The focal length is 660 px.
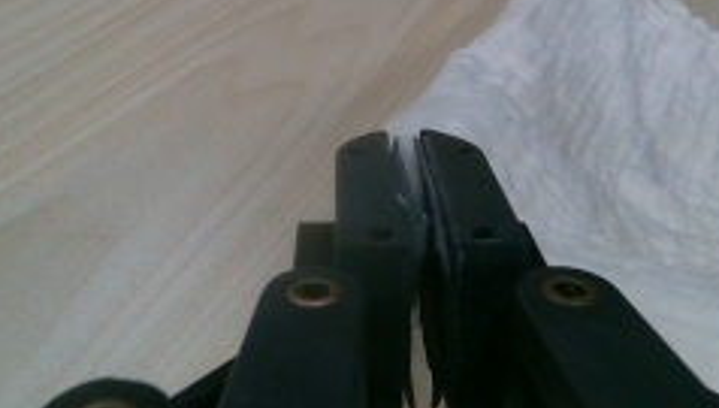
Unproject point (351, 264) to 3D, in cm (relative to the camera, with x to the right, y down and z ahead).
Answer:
(-0.1, 0.7, 7.8)

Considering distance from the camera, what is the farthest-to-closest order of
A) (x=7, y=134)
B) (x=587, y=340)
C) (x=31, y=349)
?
(x=7, y=134)
(x=31, y=349)
(x=587, y=340)

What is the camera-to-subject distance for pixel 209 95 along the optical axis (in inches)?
7.98

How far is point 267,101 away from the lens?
20.9cm

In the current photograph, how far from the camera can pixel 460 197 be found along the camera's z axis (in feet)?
0.279

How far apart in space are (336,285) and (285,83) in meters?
0.153

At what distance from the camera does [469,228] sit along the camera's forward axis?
0.079 m

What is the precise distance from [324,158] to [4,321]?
0.324ft

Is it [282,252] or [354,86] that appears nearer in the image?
[282,252]

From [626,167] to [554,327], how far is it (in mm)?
191

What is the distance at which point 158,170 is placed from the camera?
0.606ft

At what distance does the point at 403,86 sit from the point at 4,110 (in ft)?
0.421

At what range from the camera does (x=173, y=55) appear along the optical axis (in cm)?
20.6

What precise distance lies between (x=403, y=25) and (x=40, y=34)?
12.9 cm

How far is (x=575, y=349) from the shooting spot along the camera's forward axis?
0.063m

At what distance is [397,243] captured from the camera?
0.256ft

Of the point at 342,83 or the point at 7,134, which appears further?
the point at 342,83

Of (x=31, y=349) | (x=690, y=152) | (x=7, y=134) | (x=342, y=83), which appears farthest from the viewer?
(x=690, y=152)

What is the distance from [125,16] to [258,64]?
46 mm

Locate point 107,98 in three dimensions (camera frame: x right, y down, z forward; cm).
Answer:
(-7.4, -3.1, 19.0)

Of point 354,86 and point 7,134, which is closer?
point 7,134

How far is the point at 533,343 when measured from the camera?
67 millimetres

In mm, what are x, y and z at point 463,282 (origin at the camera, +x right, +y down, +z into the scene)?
(12, 9, 76)
